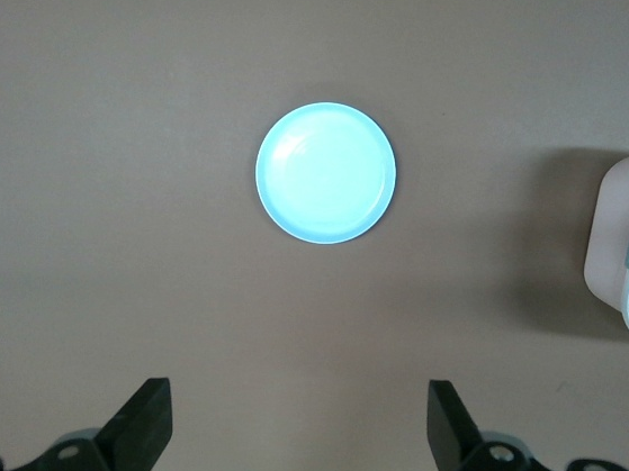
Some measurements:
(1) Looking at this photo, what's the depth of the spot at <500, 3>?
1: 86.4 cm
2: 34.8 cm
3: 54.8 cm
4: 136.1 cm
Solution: 3
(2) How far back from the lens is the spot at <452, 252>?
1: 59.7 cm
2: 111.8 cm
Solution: 1
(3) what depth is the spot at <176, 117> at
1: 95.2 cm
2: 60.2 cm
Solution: 2
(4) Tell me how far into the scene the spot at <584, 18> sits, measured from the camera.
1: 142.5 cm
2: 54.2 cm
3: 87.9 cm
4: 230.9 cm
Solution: 2
